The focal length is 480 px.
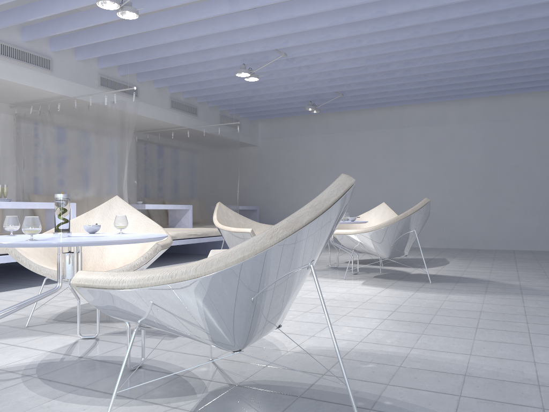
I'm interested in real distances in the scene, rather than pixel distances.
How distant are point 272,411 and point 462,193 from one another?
737 cm

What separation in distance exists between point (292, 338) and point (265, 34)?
3534 mm

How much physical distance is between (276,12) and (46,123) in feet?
10.3

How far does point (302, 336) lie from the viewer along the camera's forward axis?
2429 millimetres

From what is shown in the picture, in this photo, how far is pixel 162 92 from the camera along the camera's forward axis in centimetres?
709

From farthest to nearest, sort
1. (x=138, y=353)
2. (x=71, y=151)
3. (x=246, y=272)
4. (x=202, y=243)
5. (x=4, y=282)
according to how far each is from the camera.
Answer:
(x=202, y=243) → (x=71, y=151) → (x=4, y=282) → (x=138, y=353) → (x=246, y=272)

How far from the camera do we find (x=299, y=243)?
1379 mm

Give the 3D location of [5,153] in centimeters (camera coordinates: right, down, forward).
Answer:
(-334, -66, 591)

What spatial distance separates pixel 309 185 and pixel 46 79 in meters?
5.26

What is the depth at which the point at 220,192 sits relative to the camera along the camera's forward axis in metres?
7.21

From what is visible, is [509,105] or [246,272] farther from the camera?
[509,105]

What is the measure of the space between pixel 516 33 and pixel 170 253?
5.43 meters

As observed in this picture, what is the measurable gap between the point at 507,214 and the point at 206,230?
4.96 meters

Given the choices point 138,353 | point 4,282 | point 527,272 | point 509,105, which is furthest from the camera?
point 509,105

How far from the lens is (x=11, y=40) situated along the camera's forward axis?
4925 mm

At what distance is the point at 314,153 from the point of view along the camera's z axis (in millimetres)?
9293

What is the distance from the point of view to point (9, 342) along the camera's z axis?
2346 mm

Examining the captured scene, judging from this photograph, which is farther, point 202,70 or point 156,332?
point 202,70

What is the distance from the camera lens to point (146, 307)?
1.33 metres

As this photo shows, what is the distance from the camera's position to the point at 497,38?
5254mm

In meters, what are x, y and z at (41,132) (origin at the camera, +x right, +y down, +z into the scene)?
(-2.82, -0.88, 5.74)

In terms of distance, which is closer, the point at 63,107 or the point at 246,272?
the point at 246,272

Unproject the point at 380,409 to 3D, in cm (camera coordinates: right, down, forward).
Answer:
(34, 65, 153)
